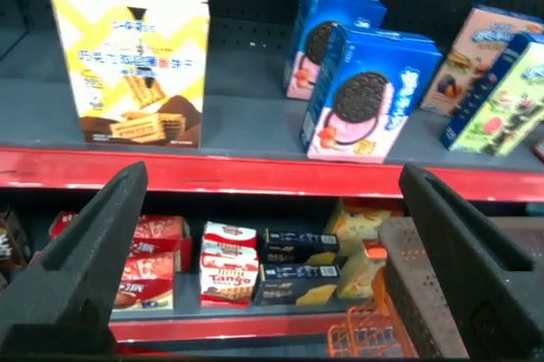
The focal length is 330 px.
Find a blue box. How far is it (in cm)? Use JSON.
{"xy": [380, 62], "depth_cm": 31.5}
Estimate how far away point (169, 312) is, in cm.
65.4
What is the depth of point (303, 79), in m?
0.475
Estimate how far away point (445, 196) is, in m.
0.103
